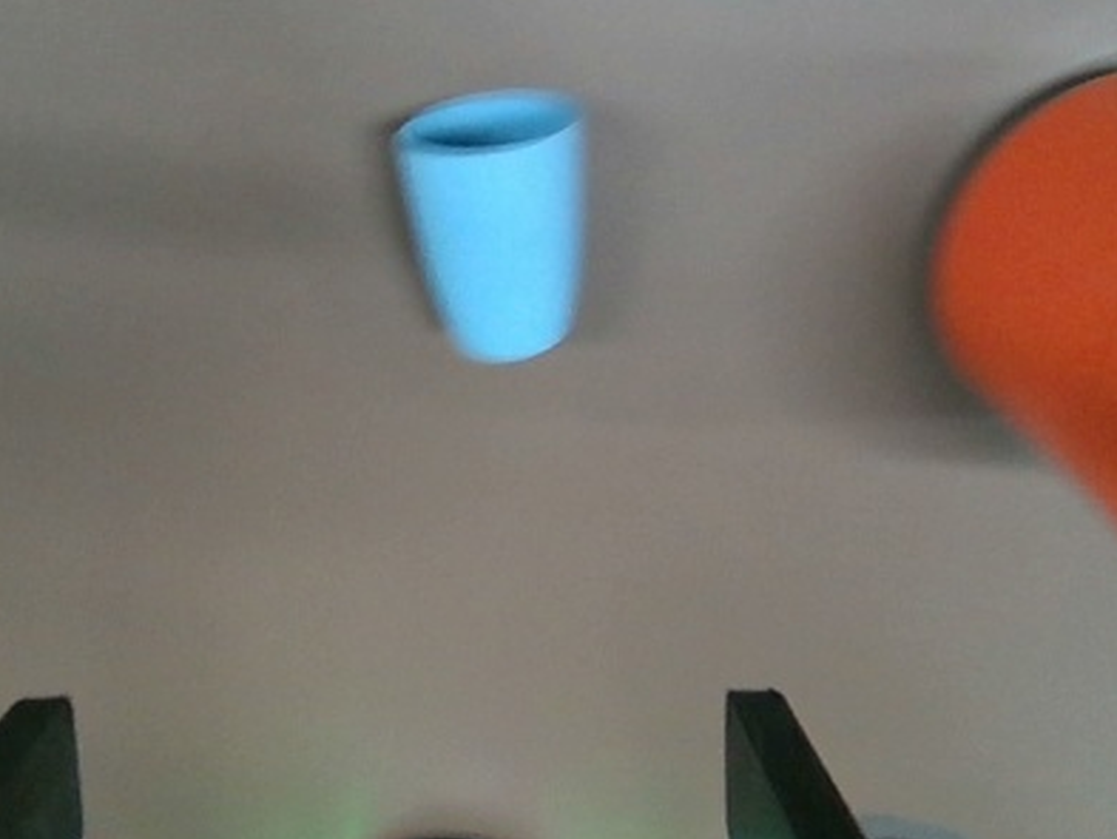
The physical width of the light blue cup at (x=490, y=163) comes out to 7.4 cm.
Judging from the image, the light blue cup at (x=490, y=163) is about 12.3 cm long.
